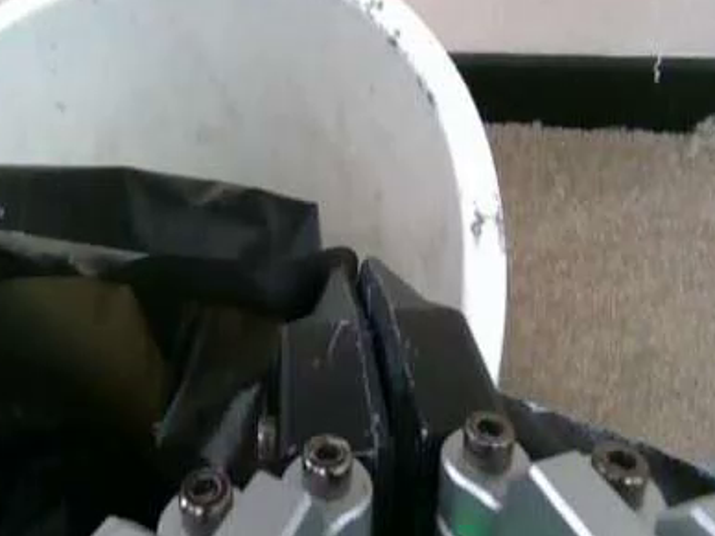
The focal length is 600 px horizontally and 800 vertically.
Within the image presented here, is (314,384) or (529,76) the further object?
(529,76)

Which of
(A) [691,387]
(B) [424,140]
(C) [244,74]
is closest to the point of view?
(B) [424,140]

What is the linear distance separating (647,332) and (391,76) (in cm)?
32.7

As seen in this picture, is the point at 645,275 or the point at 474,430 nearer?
the point at 474,430

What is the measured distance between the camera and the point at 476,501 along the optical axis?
0.09 meters

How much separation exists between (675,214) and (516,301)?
0.14 metres

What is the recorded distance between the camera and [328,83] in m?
0.24

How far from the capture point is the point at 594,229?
1.650ft

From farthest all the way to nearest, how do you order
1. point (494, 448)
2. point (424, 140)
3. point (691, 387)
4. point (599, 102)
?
point (599, 102) → point (691, 387) → point (424, 140) → point (494, 448)

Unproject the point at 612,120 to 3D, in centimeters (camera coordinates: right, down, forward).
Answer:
(21.8, -9.5, 54.4)

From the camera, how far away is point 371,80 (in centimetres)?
22.0

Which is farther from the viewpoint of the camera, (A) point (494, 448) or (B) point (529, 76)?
(B) point (529, 76)

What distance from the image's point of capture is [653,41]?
502mm

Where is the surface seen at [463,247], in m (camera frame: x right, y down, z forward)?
(0.027, -0.004, 0.159)

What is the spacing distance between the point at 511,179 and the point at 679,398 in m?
0.19

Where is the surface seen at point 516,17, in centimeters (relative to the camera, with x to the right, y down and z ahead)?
(13.0, -15.5, 51.3)

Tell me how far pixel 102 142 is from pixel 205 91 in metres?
0.06

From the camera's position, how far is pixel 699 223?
492 millimetres

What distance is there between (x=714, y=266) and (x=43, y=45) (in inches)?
18.31

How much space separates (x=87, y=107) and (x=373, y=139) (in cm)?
14.5

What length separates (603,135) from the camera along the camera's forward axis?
548mm

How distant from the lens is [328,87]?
0.24m

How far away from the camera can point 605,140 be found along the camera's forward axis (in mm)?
544
